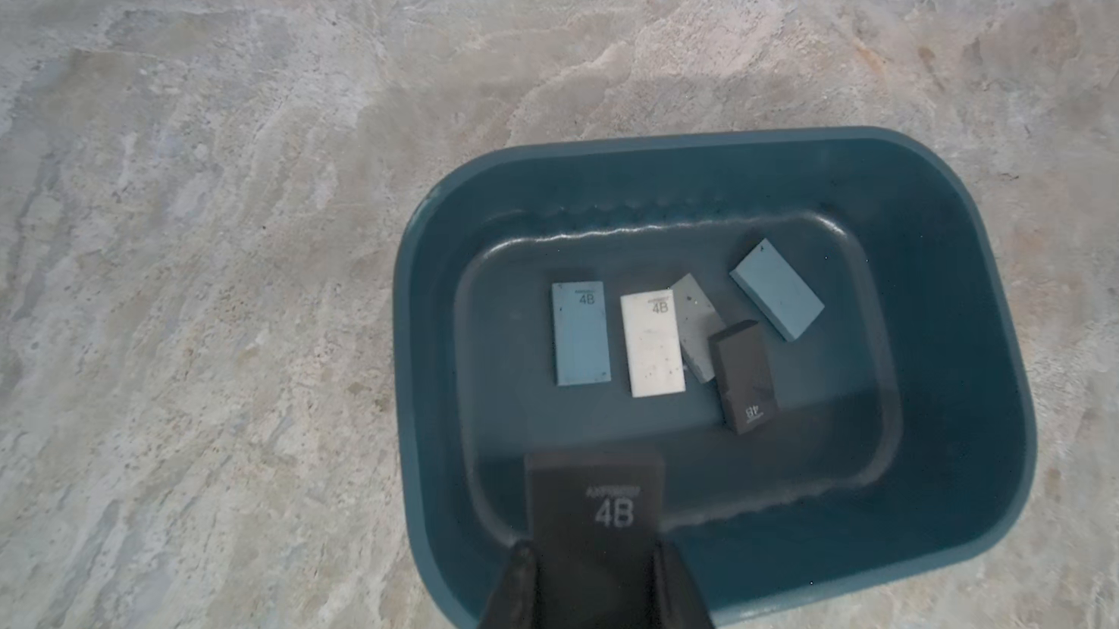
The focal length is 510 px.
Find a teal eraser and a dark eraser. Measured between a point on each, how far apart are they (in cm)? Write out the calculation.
Teal eraser: at (776, 289), depth ~ 25.6 cm
Dark eraser: at (745, 385), depth ~ 23.6 cm
Difference in the image plane ~ 4.6 cm
Depth difference = 25.6 - 23.6 = 2.0 cm
Straight-line distance = sqrt(difference in the image plane**2 + depth difference**2) = sqrt(4.6**2 + 2.0**2) = 5.0 cm
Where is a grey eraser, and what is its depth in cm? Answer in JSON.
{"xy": [697, 313], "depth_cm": 24.5}
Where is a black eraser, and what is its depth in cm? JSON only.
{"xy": [594, 498], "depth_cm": 9.0}
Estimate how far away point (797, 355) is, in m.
0.26
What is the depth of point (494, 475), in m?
0.22
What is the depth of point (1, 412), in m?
0.20
